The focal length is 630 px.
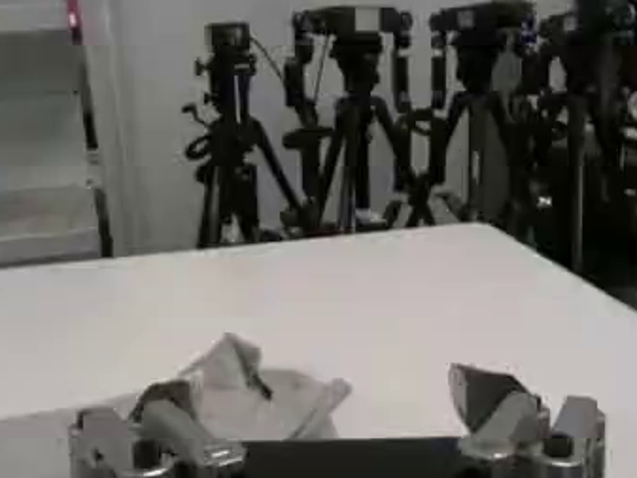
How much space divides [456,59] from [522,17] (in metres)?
0.184

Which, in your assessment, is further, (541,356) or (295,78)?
(295,78)

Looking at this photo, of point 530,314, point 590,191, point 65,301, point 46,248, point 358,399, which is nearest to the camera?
point 358,399

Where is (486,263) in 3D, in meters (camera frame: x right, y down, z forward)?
(0.173, 0.026, 0.643)

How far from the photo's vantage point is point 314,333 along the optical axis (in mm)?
508

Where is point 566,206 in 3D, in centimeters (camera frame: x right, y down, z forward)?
(55.4, -7.1, 140.1)

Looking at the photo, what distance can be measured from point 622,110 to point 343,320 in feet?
3.385

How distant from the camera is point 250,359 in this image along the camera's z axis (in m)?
0.432

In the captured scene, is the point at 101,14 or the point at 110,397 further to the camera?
the point at 101,14

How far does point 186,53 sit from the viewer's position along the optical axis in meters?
1.569

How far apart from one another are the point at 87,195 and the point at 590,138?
1.100 metres

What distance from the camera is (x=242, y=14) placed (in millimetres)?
1602

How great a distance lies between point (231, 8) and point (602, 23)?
867 millimetres

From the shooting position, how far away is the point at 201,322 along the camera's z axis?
0.540 metres

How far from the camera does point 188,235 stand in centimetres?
165.6

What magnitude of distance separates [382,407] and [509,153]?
1.088 m

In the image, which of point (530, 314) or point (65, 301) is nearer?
point (530, 314)

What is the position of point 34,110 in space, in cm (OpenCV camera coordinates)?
(-60.9, -27.5, 134.4)

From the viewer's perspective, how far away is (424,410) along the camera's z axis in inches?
15.36

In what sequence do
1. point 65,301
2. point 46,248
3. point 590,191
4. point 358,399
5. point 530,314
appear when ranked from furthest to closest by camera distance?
point 590,191, point 46,248, point 65,301, point 530,314, point 358,399

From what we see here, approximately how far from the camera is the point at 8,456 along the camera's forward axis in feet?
1.163

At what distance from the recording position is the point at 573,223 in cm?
137.2

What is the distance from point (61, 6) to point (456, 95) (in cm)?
80.3
